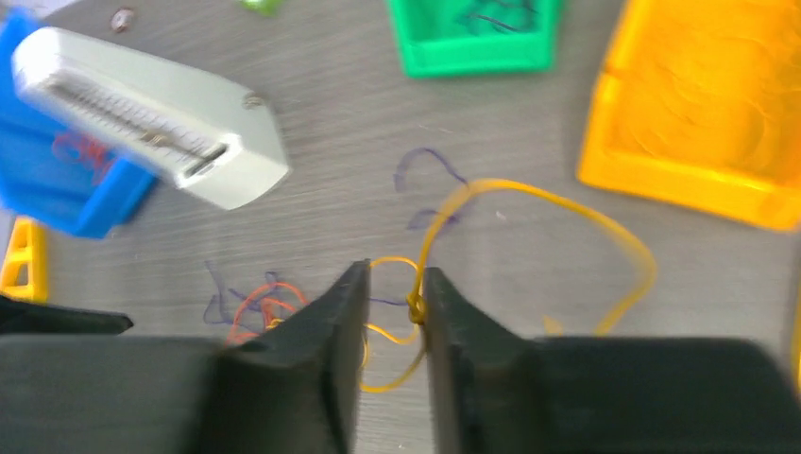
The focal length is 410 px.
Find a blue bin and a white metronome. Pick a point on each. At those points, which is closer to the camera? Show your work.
Blue bin: pixel (51, 193), depth ≈ 47.0 cm
White metronome: pixel (154, 106), depth ≈ 31.4 cm
Depths: 31.4 < 47.0
Closer: white metronome
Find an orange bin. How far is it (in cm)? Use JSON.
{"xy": [693, 137], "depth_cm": 28.0}
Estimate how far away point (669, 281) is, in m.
0.276
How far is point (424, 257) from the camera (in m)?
0.348
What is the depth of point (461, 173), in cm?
34.7
